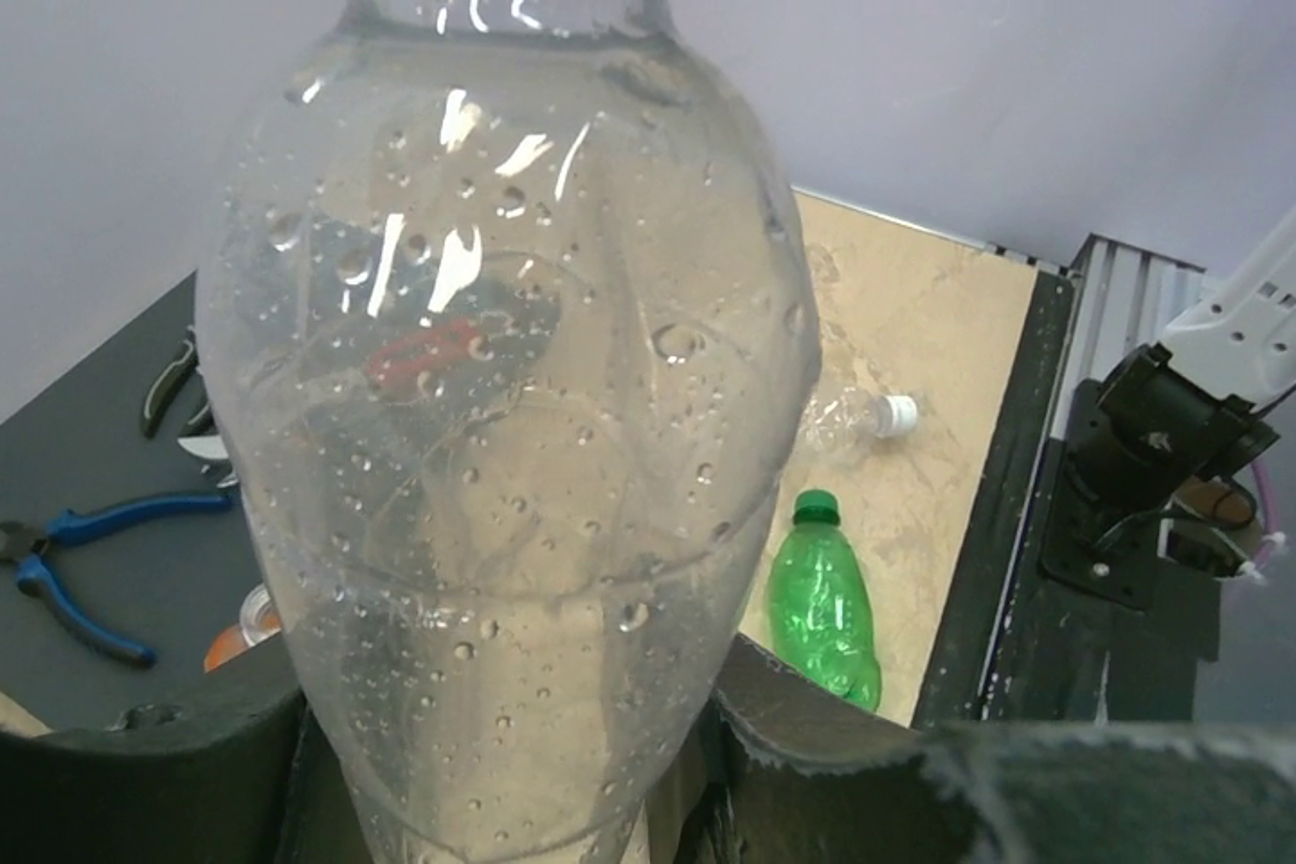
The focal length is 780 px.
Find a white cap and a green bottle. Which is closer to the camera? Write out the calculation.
White cap: at (895, 409), depth ~ 57.6 cm
Green bottle: at (816, 593), depth ~ 49.1 cm
Depths: 49.1 < 57.6
Answer: green bottle
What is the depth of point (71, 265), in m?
0.62
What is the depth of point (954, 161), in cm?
74.6
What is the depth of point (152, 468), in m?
0.54
